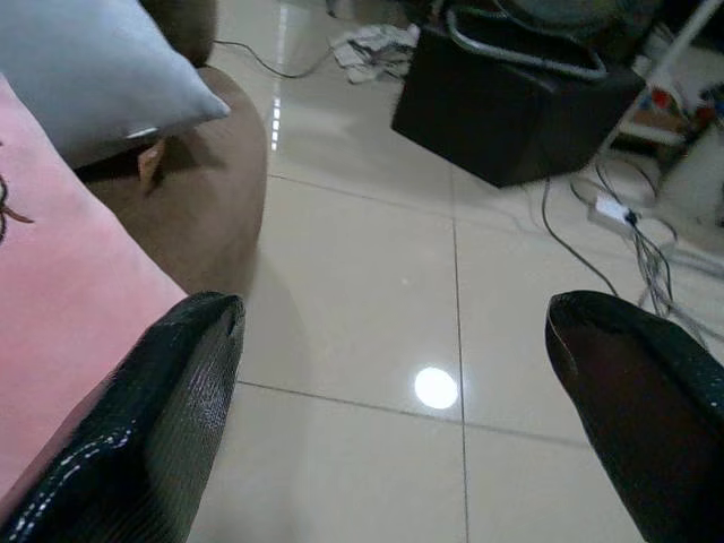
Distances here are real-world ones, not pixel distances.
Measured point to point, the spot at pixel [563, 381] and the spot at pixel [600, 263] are 127.8 centimetres apart.
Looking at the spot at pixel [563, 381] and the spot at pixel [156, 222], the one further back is the spot at pixel [156, 222].
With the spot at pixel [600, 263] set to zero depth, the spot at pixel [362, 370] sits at -31.8 centimetres.
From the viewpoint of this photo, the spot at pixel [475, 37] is 115.1 centimetres away.
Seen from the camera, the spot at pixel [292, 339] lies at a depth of 91.9 centimetres.
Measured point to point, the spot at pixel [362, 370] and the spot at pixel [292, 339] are 15.2 centimetres apart.
